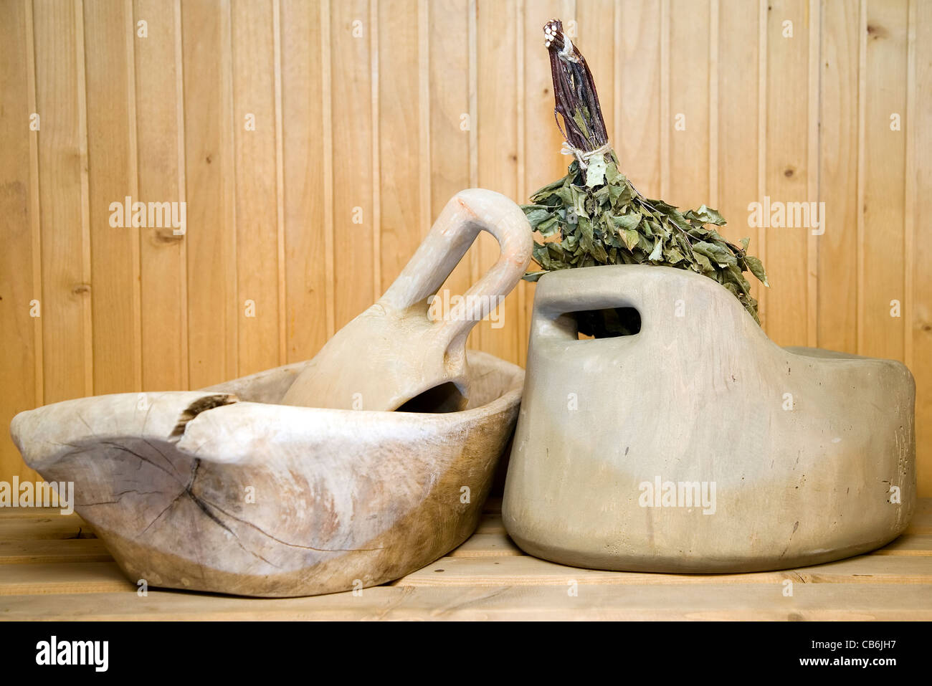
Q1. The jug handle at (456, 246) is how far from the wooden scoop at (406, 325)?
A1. roughly 82mm

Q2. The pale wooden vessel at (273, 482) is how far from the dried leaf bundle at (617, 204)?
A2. roughly 392mm

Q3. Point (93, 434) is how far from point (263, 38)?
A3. roughly 572mm

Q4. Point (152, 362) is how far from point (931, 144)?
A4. roughly 847mm

